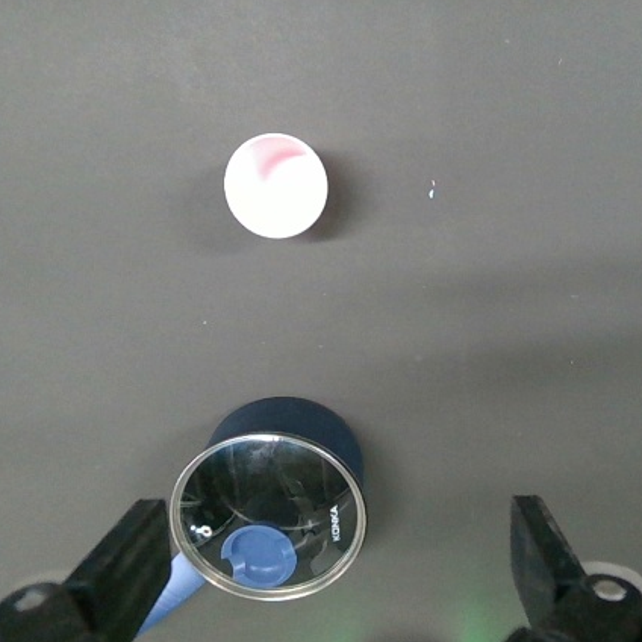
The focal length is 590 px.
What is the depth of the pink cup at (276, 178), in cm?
43.1
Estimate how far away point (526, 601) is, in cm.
13.8
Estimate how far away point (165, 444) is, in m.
0.588
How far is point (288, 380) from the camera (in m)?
0.568
